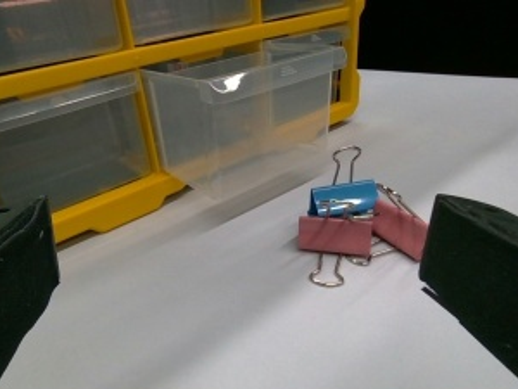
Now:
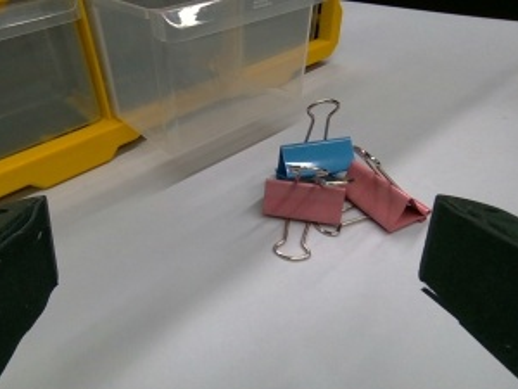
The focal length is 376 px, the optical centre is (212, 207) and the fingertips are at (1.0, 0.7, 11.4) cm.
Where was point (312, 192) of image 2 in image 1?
[342, 227]
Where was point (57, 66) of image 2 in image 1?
[116, 130]
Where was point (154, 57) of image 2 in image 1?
[202, 118]
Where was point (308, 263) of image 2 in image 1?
[342, 289]
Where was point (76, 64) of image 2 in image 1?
[132, 128]
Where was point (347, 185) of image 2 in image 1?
[374, 219]
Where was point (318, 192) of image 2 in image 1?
[347, 226]
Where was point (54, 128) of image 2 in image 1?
[109, 182]
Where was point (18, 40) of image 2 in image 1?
[84, 111]
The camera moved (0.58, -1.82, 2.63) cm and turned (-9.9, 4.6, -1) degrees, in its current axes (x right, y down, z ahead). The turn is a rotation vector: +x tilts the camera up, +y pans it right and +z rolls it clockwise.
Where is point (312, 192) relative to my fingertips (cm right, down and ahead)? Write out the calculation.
In image 1: (342, 227)
Lens distortion: small
Corrected for the turn = (342, 227) rotated by (9.9, -4.6, 1) degrees = (310, 164)
Disparity in y = 164 - 192 = -28 px
Pixels from centre = 164 - 207 = -43 px
Depth = (focal length · move down - pixels from centre · move ahead) / disparity = (376 · (-1.82) - (-43) · 2.63) / (-28) = (-684.32 - (-113.09)) / (-28) = -571.23 / (-28) = 20.4 cm
Right of the camera = (x - centre x) · depth / focal length = (312 - 212) · 20.4 / 376 = 5.4 cm
Down from the camera = (y - centre y) · depth / focal length = (192 - 207) · 20.4 / 376 = -0.8 cm
From the fingertips = (right, down, depth) - fingertips = (5.4, -0.8, 20.4) - (1.0, 0.7, 11.4) = (4.4, -1.5, 9.0) cm
Between the fingers? no
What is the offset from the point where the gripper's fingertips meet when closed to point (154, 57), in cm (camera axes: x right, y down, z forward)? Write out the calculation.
In image 1: (202, 118)
Lens distortion: small
Corrected for the turn = (202, 118) rotated by (9.9, -4.6, 1) degrees = (172, 45)
Disparity in x = 172 - 154 = 18 px
Pixels from centre = 172 - 212 = -40 px
Depth = (focal length · move right - pixels from centre · move ahead) / disparity = (376 · 0.58 - (-40) · 2.63) / 18 = (218.08 - (-105.2)) / 18 = 323.28 / 18 = 18.0 cm
Right of the camera = (x - centre x) · depth / focal length = (154 - 212) · 18.0 / 376 = -2.8 cm
Down from the camera = (y - centre y) · depth / focal length = (57 - 207) · 18.0 / 376 = -7.2 cm
From the fingertips = (right, down, depth) - fingertips = (-2.8, -7.2, 18.0) - (1.0, 0.7, 11.4) = (-3.8, -7.9, 6.6) cm
Between the fingers? no
